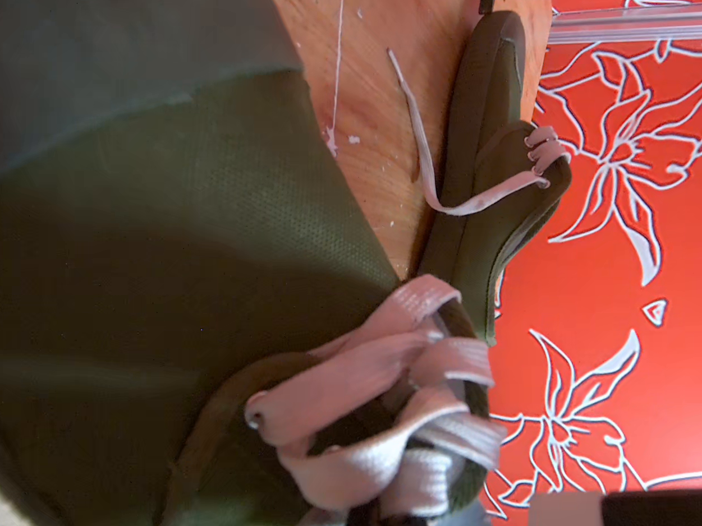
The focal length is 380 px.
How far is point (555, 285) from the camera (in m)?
0.709
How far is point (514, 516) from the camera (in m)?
0.746
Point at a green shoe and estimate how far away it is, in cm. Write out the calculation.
Position in the image: (482, 230)
Edges: (446, 165), (563, 192)
Apparent size = √((563 − 446)² + (192 − 165)²) = 120 px
True size ≈ 8.6 cm
Distance from the camera = focal length × true size / apparent size = 380 × 8.6 / 120 = 27.2 cm
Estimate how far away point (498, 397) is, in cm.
75.7
